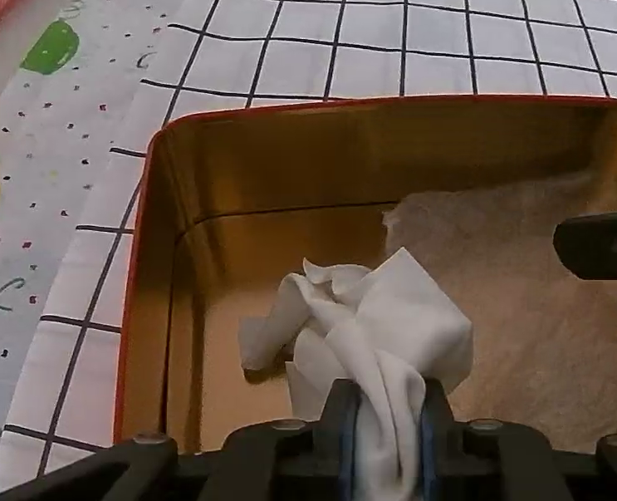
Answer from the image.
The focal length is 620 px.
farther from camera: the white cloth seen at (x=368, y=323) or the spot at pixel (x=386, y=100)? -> spot at pixel (x=386, y=100)
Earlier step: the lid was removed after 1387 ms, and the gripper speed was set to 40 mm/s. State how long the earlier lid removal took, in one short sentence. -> Removing the lid took 1387 ms.
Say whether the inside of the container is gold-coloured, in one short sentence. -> Yes, the inside of the container is gold-coloured.
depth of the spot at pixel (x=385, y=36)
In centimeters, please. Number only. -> 34.0
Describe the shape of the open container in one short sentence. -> It is rectangular with rounded corners.
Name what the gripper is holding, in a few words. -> A crumpled white cloth or tissue
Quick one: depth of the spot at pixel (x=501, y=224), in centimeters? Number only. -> 23.3
